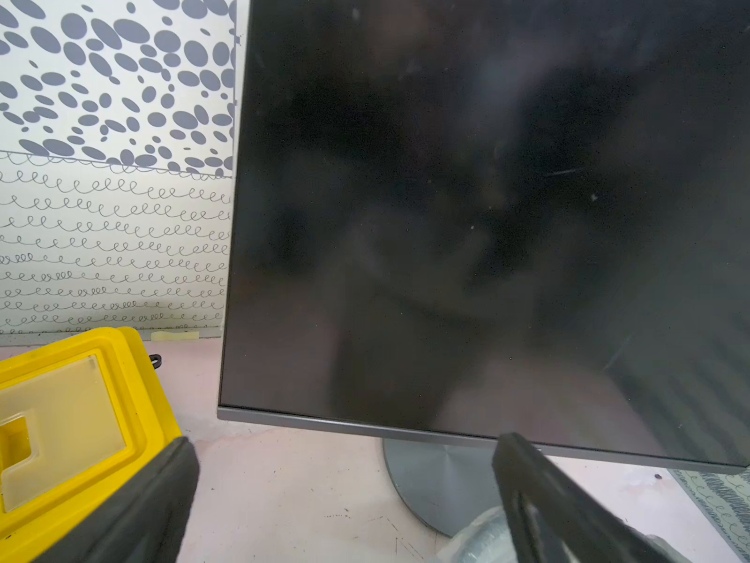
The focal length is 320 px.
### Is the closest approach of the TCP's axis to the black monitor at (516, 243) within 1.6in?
Nope

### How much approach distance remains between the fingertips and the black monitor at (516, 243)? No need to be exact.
Roughly 10cm

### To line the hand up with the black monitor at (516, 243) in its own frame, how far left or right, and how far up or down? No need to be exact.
Right: 10cm / up: 2cm

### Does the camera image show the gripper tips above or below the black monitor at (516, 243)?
Below

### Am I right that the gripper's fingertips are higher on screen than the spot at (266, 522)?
Yep

